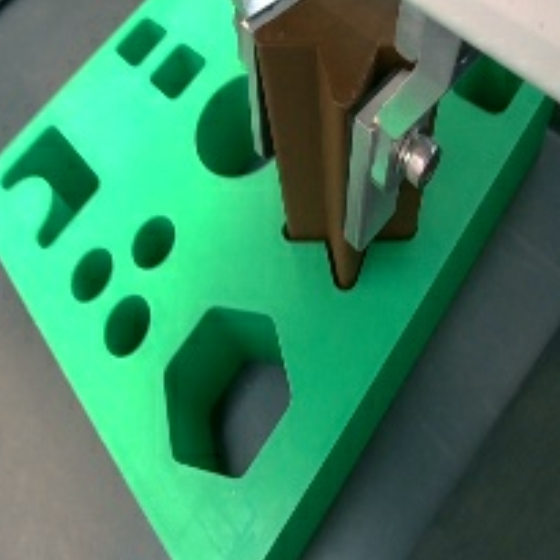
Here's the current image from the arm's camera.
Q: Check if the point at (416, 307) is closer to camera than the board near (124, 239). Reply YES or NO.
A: YES
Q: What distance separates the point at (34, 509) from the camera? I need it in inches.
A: 8.9 inches
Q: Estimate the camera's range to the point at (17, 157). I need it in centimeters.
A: 23.6 centimeters
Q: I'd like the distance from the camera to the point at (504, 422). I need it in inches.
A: 6.9 inches
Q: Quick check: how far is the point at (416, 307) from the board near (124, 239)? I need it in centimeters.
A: 13.0 centimeters
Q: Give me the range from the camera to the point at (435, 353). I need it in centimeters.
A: 20.2 centimeters
